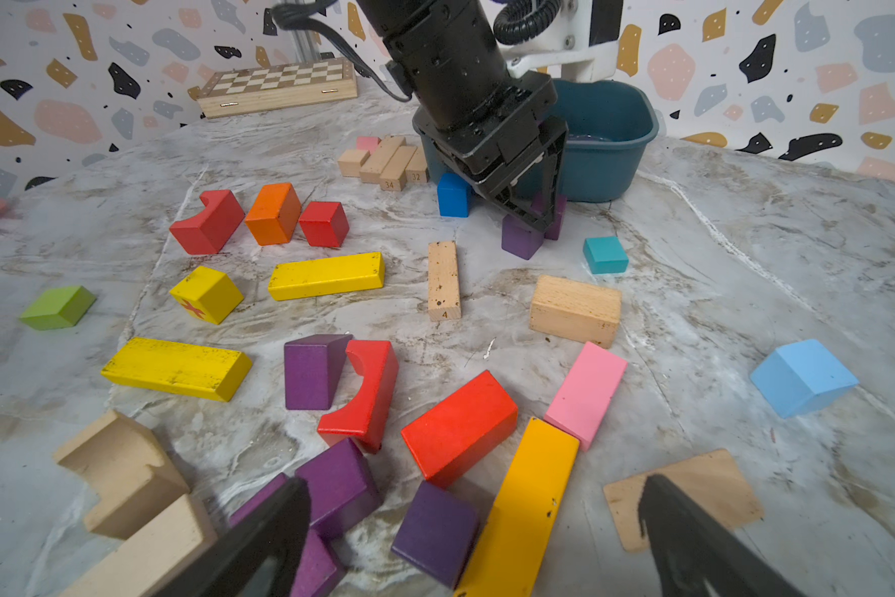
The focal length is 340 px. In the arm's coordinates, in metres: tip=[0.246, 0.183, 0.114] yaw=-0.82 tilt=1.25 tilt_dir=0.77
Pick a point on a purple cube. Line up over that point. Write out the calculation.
Purple cube: pixel (435, 535)
Spot straight below the gripper: (488, 560)
Gap right in the image ≈ -0.023 m
Gap up in the image ≈ 0.006 m
Image right, in the arm's axes = (cos(yaw), sin(yaw)) = (cos(-0.82), sin(-0.82)) = (0.682, -0.731)
Image up, in the arm's axes = (-sin(yaw), cos(yaw)) = (0.731, 0.682)
Move = gap right × image right + gap up × image up = -0.023 × (0.682, -0.731) + 0.006 × (0.731, 0.682) = (-0.011, 0.021) m
Goal = tip + move = (0.246, 0.183) + (-0.011, 0.021) = (0.235, 0.204) m
Distance to move = √((-0.011)² + 0.021²) = 0.024 m
Lined up already (within 0.02 m)? 0.024 ≥ 0.02, so no
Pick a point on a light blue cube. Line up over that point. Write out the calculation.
Light blue cube: pixel (802, 377)
Spot straight below the gripper: (488, 560)
Gap right in the image ≈ 0.178 m
Gap up in the image ≈ 0.078 m
Image right, in the arm's axes = (cos(yaw), sin(yaw)) = (cos(-0.82), sin(-0.82)) = (0.682, -0.731)
Image up, in the arm's axes = (-sin(yaw), cos(yaw)) = (0.731, 0.682)
Move = gap right × image right + gap up × image up = 0.178 × (0.682, -0.731) + 0.078 × (0.731, 0.682) = (0.178, -0.077) m
Goal = tip + move = (0.246, 0.183) + (0.178, -0.077) = (0.424, 0.106) m
Distance to move = √(0.178² + (-0.077)²) = 0.194 m
Lined up already (within 0.02 m)? 0.194 ≥ 0.02, so no
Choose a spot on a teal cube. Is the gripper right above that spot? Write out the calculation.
Teal cube: pixel (603, 251)
Spot straight below the gripper: (488, 560)
Gap right in the image ≈ 0.100 m
Gap up in the image ≈ 0.201 m
Image right, in the arm's axes = (cos(yaw), sin(yaw)) = (cos(-0.82), sin(-0.82)) = (0.682, -0.731)
Image up, in the arm's axes = (-sin(yaw), cos(yaw)) = (0.731, 0.682)
Move = gap right × image right + gap up × image up = 0.100 × (0.682, -0.731) + 0.201 × (0.731, 0.682) = (0.215, 0.064) m
Goal = tip + move = (0.246, 0.183) + (0.215, 0.064) = (0.461, 0.247) m
Distance to move = √(0.215² + 0.064²) = 0.224 m
Lined up (within 0.02 m)? 0.224 ≥ 0.02, so no
